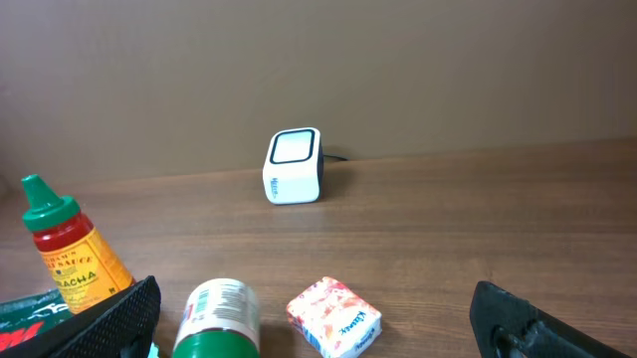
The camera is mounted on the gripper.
Q1. If I add a logo on one half, which half keeps it off the green lid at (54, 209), right or left? Return JSON.
A1. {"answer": "right"}

Q2. Which of the gripper's sides, right or left, faces the green lid from the wrist camera's view? Return JSON.
A2. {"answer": "left"}

Q3. To hide the green packet at (32, 313), which half of the photo should you cover, the left or right? Return JSON.
A3. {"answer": "left"}

